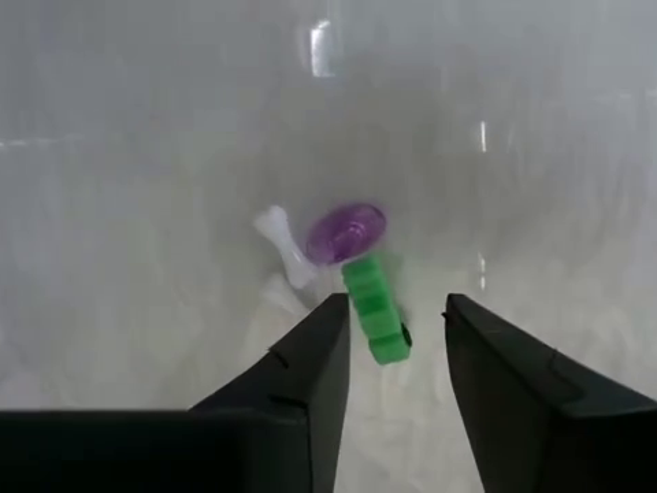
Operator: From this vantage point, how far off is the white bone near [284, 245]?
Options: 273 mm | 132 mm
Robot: 132 mm
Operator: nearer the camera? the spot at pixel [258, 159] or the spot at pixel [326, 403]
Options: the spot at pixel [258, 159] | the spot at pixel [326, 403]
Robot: the spot at pixel [326, 403]
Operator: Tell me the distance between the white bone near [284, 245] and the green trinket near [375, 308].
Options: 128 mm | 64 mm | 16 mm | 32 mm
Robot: 32 mm
